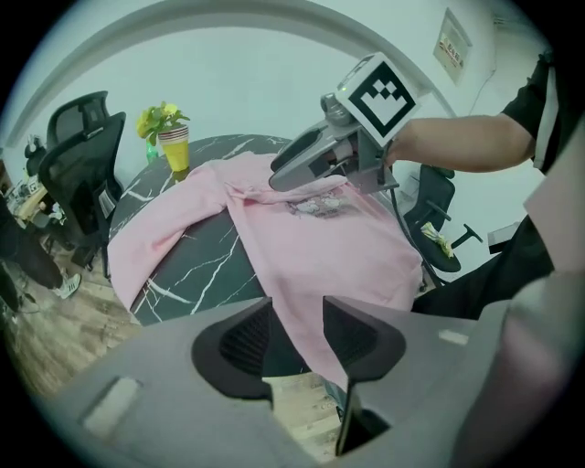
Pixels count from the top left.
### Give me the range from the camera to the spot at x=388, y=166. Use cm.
16.2

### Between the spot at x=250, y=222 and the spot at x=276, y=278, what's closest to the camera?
spot at x=276, y=278

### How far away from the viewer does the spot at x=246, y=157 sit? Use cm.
34.5

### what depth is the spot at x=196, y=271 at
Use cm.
14.9

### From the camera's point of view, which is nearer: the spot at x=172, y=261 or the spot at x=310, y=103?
spot at x=172, y=261

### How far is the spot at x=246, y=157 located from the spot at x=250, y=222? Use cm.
24.7

